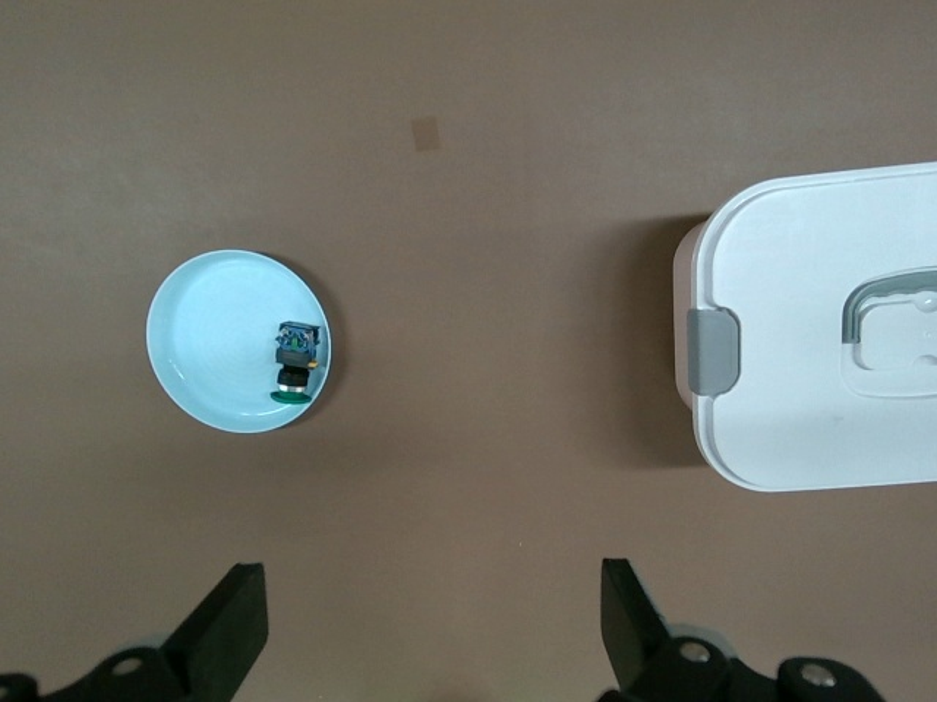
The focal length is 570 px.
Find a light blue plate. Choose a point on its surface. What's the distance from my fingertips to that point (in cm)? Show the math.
Where the fingertips would meet: pixel (437, 571), depth ≈ 16.4 cm
Light blue plate: pixel (220, 307), depth ≈ 57.3 cm
Ahead = object depth - fingertip depth = 57.3 - 16.4 = 40.9 cm
Right of the fingertips ≈ -24.6 cm
Down from the fingertips ≈ -11.2 cm
Total distance = sqrt(ahead^2 + right^2 + down^2) = sqrt(40.9^2 + (-24.6)^2 + (-11.2)^2) = 49.0 cm
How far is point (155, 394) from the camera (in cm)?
59.5
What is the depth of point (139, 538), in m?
0.63
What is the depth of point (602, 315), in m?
0.57
